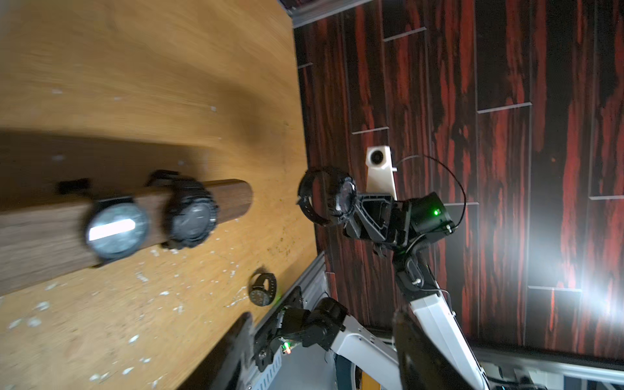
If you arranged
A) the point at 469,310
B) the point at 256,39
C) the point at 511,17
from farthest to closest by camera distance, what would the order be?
1. the point at 469,310
2. the point at 511,17
3. the point at 256,39

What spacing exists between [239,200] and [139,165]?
0.119m

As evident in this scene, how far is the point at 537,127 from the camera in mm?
535

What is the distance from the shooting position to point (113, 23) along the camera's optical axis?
24.4cm

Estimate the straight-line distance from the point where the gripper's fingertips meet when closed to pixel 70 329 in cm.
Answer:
26.1

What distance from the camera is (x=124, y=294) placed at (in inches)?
9.45

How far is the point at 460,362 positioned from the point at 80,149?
0.592m

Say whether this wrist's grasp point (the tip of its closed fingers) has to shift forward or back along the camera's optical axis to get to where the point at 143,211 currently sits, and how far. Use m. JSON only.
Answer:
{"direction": "forward", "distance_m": 0.085}

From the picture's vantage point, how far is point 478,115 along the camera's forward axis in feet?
1.874

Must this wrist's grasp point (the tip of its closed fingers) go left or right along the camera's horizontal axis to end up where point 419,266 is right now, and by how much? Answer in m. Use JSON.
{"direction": "right", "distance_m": 0.169}

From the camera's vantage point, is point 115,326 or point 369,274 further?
point 369,274

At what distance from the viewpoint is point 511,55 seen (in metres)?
0.533

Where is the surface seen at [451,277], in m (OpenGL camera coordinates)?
(0.397, -0.225, -0.660)

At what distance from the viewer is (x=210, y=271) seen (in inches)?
13.60

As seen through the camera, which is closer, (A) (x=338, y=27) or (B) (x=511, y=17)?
(B) (x=511, y=17)

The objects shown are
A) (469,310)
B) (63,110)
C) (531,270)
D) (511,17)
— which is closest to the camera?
(63,110)

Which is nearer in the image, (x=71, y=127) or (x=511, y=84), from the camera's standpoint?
(x=71, y=127)

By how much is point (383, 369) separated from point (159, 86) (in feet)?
1.892

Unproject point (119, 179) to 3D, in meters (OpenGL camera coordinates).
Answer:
(-0.221, 0.019, -0.241)

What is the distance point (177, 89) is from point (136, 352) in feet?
1.032

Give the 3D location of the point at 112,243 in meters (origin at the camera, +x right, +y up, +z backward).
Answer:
(-0.152, -0.032, -0.160)

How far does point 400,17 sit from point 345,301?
854 millimetres

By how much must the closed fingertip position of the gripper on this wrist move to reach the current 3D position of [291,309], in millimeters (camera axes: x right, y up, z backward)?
(-65, -192, -413)

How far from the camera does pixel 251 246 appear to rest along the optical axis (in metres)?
0.441

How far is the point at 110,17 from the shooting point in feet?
0.793

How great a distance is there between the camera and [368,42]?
0.636 m

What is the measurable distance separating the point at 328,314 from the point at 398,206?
0.272 meters
